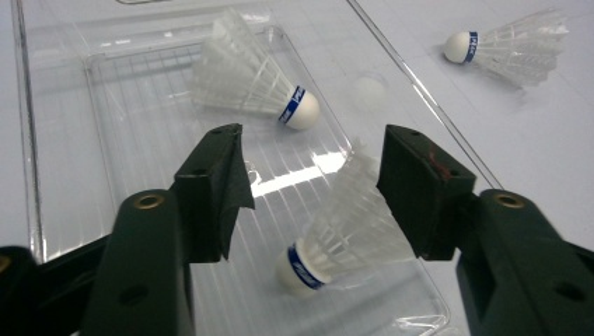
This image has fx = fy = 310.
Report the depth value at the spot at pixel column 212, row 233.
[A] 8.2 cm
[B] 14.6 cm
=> [A]
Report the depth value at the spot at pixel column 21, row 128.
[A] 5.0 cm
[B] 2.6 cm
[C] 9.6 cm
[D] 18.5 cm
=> [D]
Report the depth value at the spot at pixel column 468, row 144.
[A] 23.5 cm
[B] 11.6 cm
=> [A]
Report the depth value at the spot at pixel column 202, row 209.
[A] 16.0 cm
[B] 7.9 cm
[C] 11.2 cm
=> [B]
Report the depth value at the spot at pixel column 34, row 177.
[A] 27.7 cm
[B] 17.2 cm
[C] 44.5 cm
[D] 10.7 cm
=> [B]
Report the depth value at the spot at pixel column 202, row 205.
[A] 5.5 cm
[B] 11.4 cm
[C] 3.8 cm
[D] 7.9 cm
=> [D]
